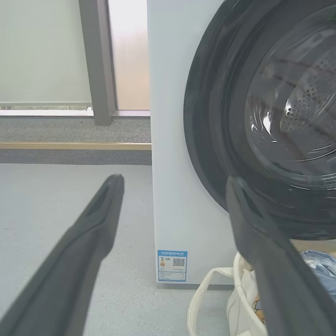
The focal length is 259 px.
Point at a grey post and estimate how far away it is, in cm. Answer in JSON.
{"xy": [94, 45], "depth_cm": 120.7}
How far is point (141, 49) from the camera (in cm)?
129.5
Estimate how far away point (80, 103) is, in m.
1.420
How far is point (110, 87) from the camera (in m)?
1.331
